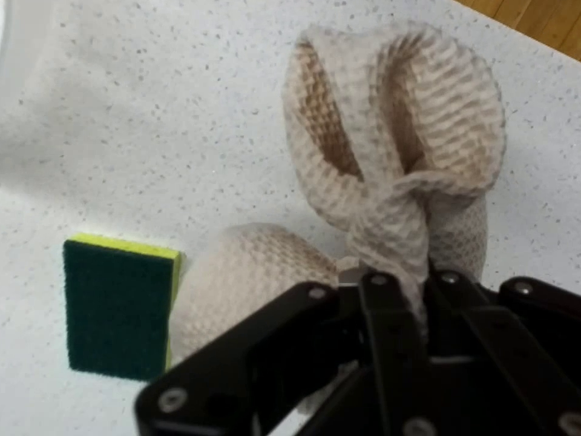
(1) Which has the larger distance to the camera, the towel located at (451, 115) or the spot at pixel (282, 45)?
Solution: The spot at pixel (282, 45), by depth.
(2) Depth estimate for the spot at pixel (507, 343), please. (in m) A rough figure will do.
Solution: 0.09 m or so.
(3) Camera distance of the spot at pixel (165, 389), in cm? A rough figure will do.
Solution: About 9 cm from the camera.
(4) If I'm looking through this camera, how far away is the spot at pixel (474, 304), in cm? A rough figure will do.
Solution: Roughly 11 cm from the viewpoint.
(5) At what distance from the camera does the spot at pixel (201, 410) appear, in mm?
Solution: That's 85 mm.
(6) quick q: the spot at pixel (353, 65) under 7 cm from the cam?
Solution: no
